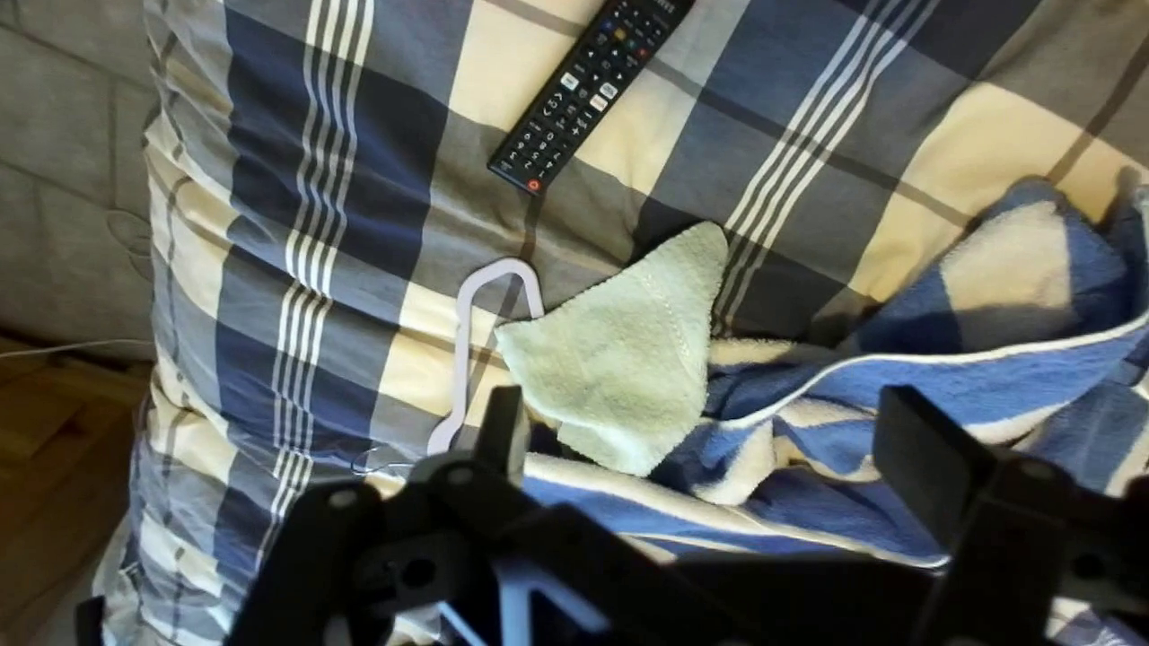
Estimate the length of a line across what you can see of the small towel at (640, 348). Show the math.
True size ≈ 13.8 cm
Edge pixels: (605, 281), (685, 435)
Apparent size = sqrt((685 - 605)^2 + (435 - 281)^2) = 174 px
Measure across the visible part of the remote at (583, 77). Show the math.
True size ≈ 4.0 cm
Edge pixels: (563, 61), (614, 103)
Apparent size = sqrt((614 - 563)^2 + (103 - 61)^2) = 66 px
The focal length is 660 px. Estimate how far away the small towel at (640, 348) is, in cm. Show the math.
Depth = focal length * true size / apparent size = 660 * 13.8 / 174 = 52.3 cm
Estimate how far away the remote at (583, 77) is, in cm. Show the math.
Depth = focal length * true size / apparent size = 660 * 4.0 / 66 = 40.0 cm
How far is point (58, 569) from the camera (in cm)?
140.1
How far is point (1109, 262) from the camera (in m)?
0.392
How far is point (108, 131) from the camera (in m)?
1.298
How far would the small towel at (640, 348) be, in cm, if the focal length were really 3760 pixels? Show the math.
Depth = focal length * true size / apparent size = 3760 * 13.8 / 174 = 298.2 cm
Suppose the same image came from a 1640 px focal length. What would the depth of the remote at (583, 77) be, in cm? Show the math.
Depth = focal length * true size / apparent size = 1640 * 4.0 / 66 = 99.4 cm
